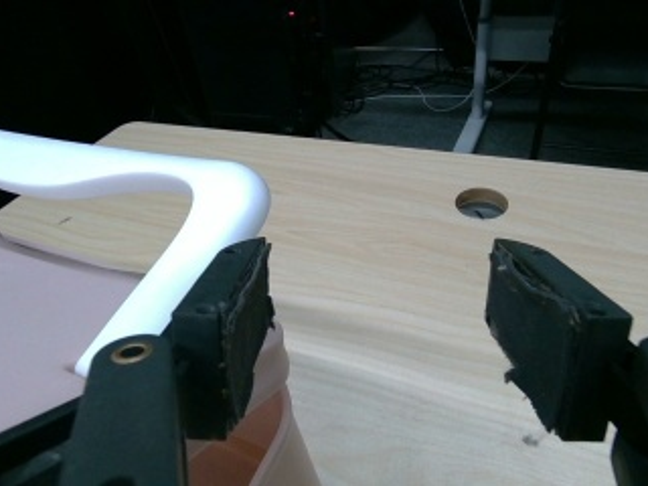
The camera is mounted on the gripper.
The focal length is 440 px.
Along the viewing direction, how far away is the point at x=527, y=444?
roughly 26.0 cm
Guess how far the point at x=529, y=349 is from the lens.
roughly 8.3 cm
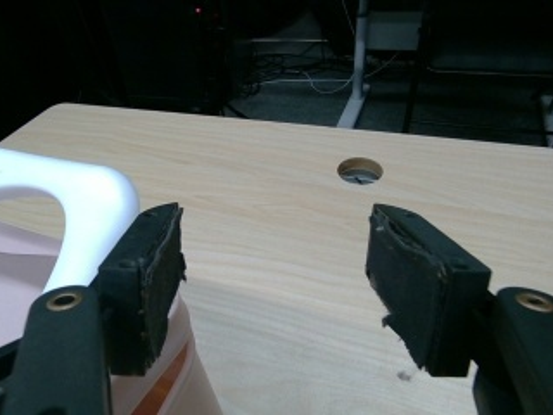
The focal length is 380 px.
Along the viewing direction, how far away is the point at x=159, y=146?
roughly 51.0 cm
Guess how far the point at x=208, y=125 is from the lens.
roughly 53.8 cm
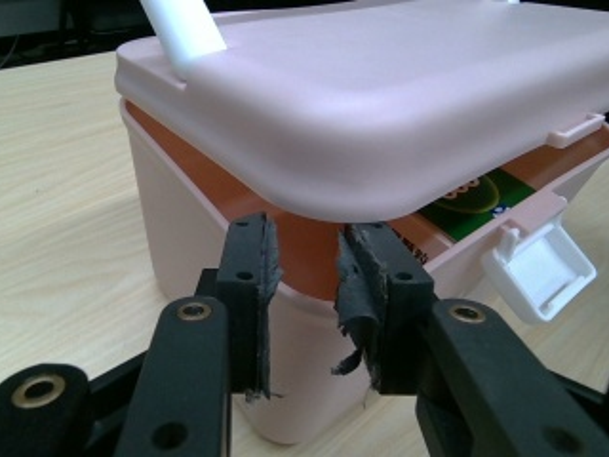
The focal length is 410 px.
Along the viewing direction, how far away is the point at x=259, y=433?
roughly 20.2 cm
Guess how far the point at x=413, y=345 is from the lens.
roughly 7.9 cm
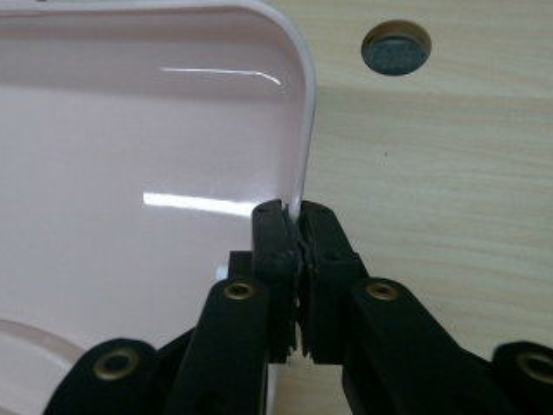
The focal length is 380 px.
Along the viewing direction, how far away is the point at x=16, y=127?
roughly 19.8 cm
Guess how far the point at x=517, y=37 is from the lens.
roughly 26.9 cm
